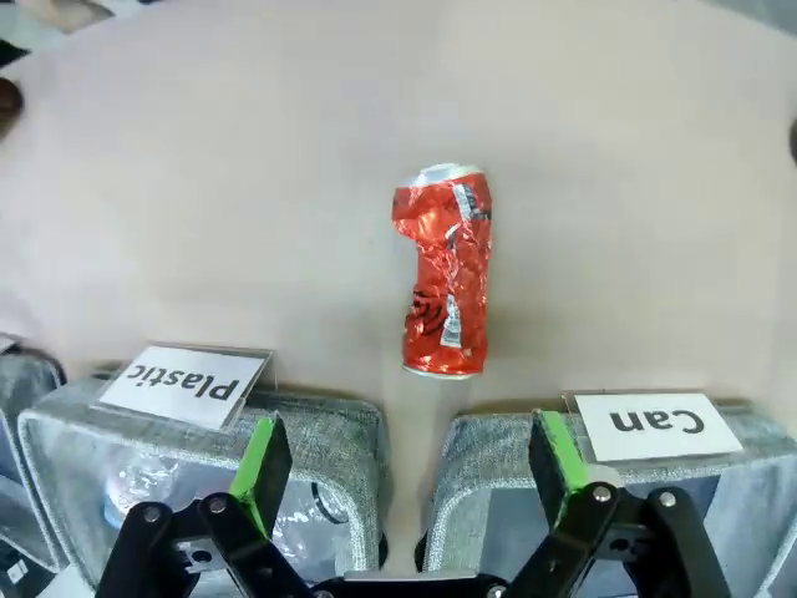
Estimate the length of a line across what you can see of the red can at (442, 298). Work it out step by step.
Physical span ≈ 12.2 cm
Opposite edges: (442, 165), (442, 376)
Apparent span = 376 − 165 = 211 px
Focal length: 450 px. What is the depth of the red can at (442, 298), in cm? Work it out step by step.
Distance = focal length × physical span / apparent span = 450 × 12.2 / 211 = 26.0 cm
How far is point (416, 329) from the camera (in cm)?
27.4
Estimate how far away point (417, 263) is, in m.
0.27
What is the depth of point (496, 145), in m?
0.28
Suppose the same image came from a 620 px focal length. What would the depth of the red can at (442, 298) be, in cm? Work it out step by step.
Distance = focal length × physical span / apparent span = 620 × 12.2 / 211 = 35.8 cm
